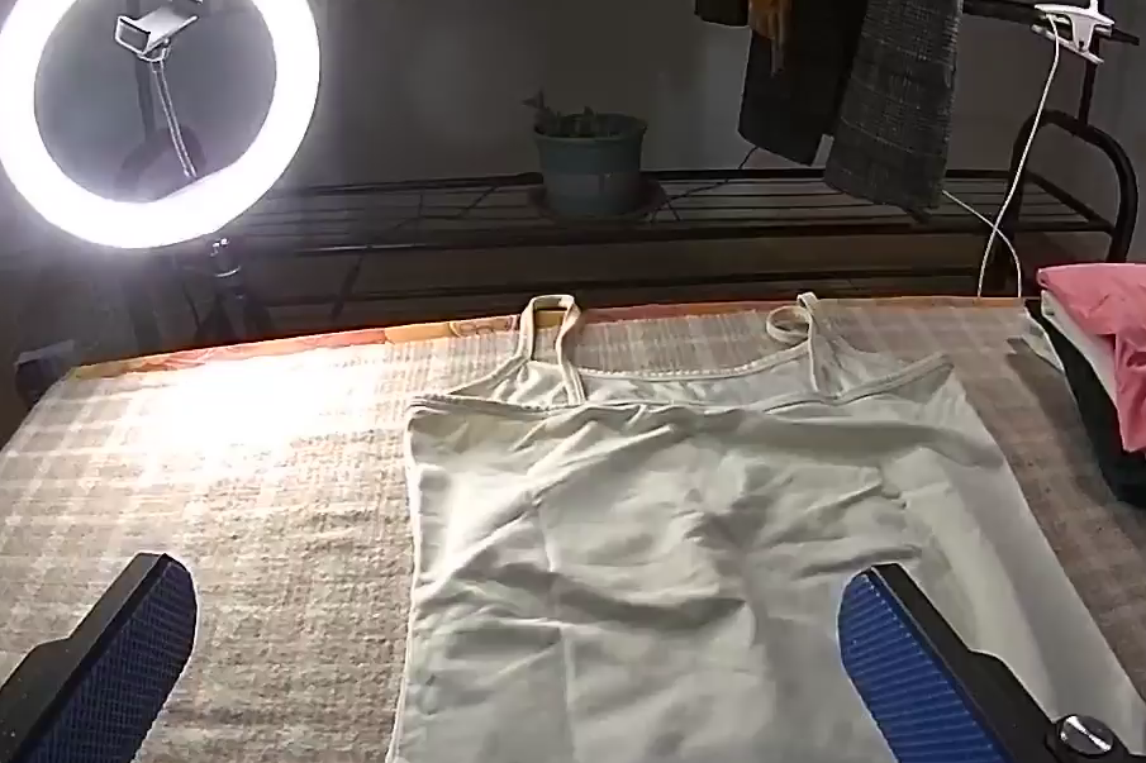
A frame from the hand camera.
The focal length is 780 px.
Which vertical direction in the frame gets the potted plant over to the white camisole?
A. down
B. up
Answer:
A
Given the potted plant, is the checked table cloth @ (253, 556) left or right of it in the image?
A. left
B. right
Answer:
A
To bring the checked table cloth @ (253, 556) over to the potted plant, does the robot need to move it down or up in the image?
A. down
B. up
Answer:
B
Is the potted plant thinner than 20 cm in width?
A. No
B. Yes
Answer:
B
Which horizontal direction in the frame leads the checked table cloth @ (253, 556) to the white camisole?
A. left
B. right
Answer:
B
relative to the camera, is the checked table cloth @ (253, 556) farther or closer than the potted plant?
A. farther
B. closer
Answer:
B
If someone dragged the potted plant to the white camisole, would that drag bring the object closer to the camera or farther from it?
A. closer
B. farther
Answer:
A
